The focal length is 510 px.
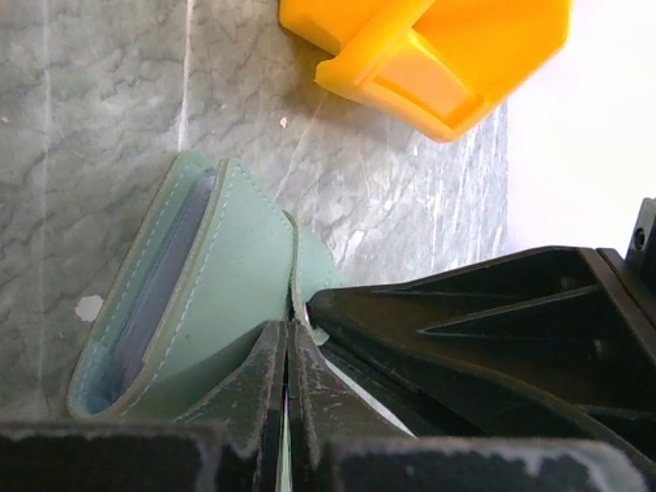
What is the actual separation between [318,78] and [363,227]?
9.9cm

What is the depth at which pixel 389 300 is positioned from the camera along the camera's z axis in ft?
0.507

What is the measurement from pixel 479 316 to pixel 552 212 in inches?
19.02

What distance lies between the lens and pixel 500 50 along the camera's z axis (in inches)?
9.34

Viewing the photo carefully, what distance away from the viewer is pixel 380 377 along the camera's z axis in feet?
0.457

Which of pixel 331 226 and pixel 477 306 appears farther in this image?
pixel 331 226

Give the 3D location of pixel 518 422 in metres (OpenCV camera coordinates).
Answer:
(0.038, 0.036, 0.104)

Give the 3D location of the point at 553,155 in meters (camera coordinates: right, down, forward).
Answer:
(0.233, -0.093, 0.549)

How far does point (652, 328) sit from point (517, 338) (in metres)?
0.031

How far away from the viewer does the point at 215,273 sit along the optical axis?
0.406 ft

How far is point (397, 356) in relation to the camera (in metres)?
0.131

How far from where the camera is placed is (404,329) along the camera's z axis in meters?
0.140

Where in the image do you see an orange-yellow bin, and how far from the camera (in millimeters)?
(437,20), 250 millimeters

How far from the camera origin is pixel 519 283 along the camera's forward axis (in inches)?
5.94

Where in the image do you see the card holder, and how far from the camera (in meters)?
(209, 282), 0.122 meters

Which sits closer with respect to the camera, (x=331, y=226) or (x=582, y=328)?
(x=582, y=328)

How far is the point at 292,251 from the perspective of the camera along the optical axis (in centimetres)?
15.7

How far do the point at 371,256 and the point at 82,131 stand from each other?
16.6 cm

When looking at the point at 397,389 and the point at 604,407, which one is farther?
the point at 397,389
